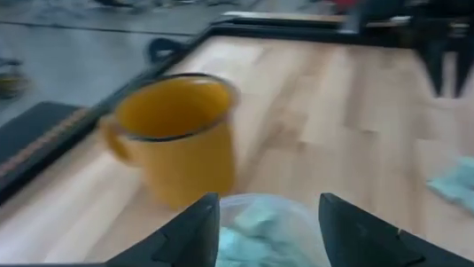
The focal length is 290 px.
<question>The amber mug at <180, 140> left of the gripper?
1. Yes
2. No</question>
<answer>1.</answer>
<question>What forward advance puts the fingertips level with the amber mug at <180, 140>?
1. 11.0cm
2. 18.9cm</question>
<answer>1.</answer>
